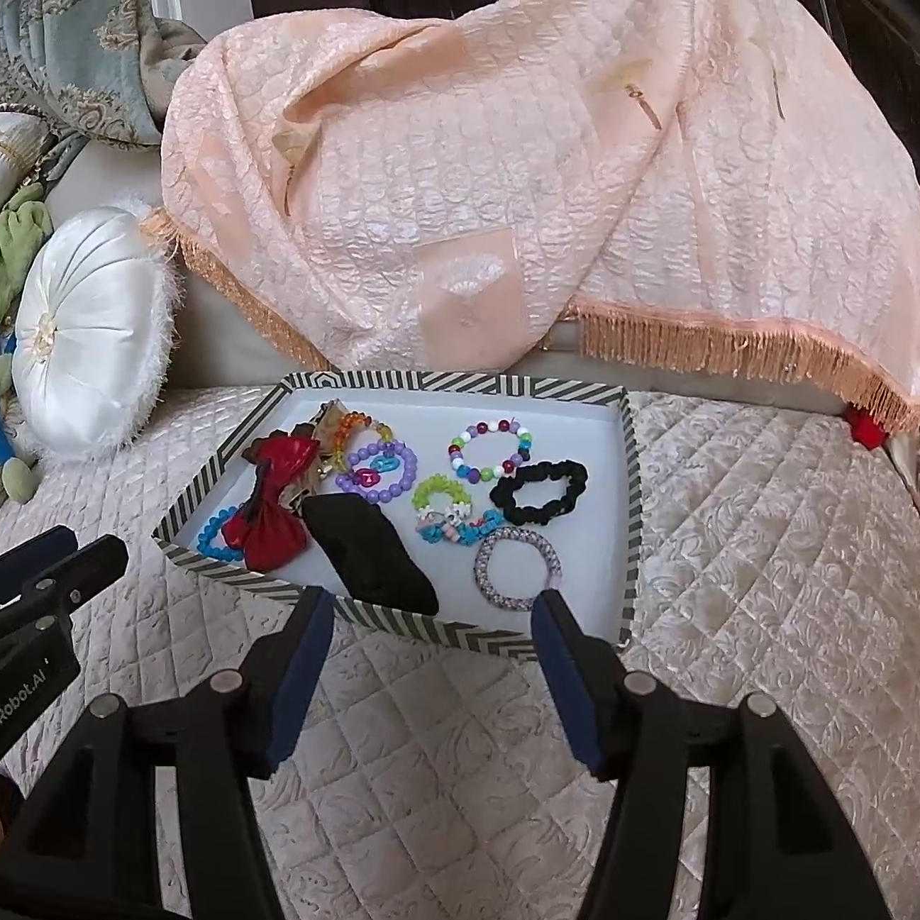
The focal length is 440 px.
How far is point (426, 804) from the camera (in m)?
0.169
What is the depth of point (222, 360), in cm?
55.9
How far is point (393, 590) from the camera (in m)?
0.224
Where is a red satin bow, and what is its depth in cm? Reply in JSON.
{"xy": [264, 530], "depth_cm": 29.1}
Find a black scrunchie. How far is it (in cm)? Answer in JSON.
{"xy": [540, 472], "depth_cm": 30.7}
